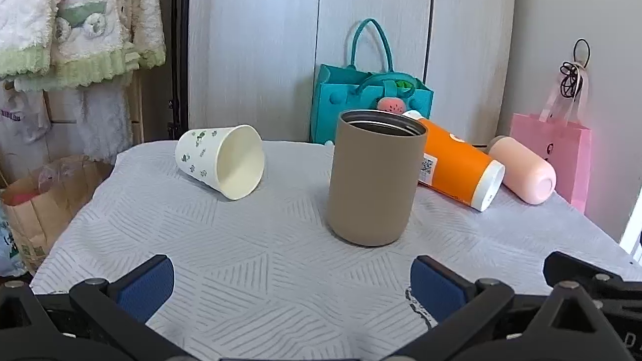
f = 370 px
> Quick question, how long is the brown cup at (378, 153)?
11.9 centimeters or so.
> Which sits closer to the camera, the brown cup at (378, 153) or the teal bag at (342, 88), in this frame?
The brown cup sits closer.
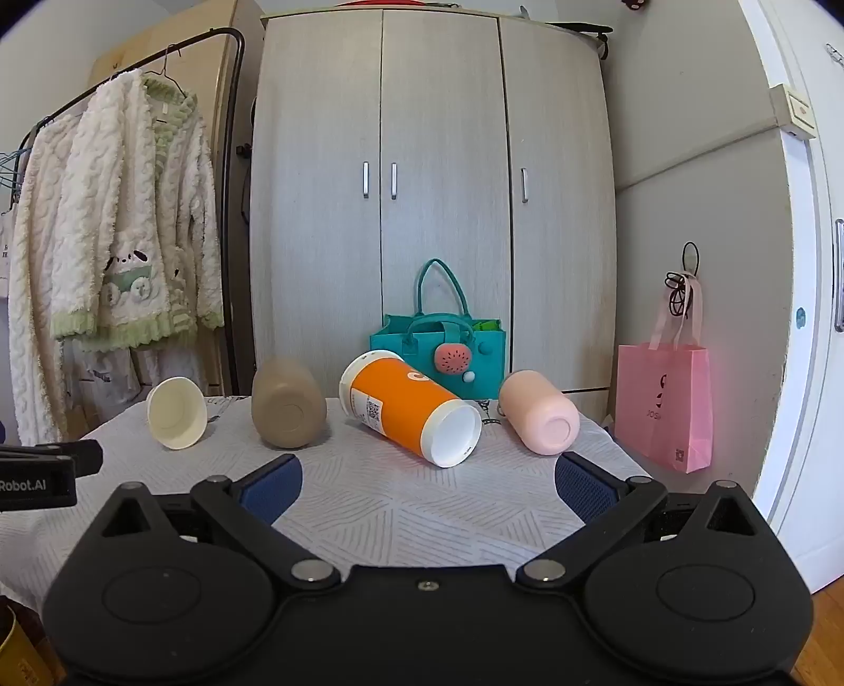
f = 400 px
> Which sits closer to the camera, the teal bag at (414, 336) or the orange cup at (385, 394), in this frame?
The orange cup sits closer.
